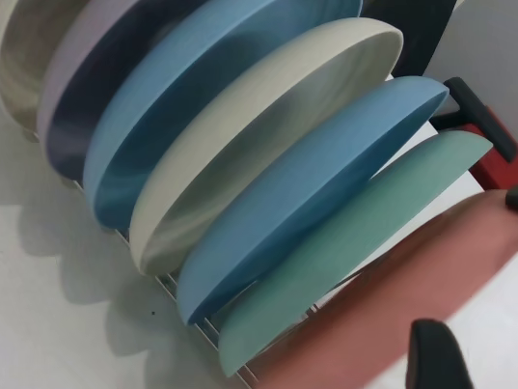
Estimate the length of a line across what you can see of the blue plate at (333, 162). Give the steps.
Actual span ≈ 17.9 cm
Edges: (177, 301), (426, 78)
Apparent span = √((426 - 177)² + (301 - 78)²) = 334 px
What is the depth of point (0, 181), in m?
0.36
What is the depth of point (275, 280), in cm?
29.6
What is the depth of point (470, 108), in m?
1.40
